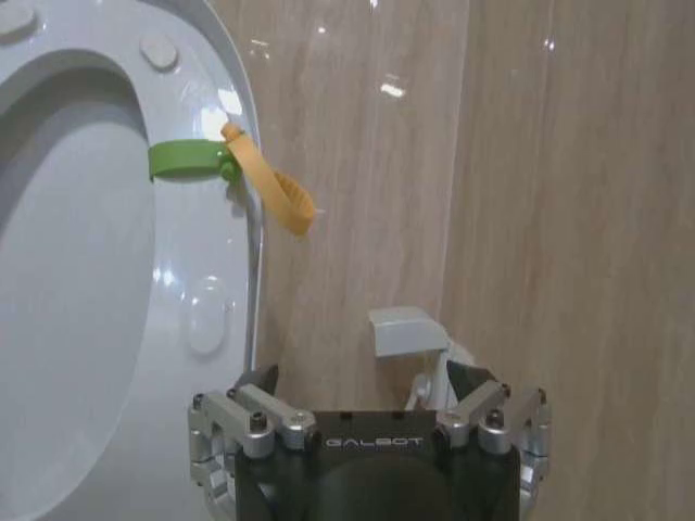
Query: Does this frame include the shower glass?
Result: No.
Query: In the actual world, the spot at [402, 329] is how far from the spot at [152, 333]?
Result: 35.2 centimeters.
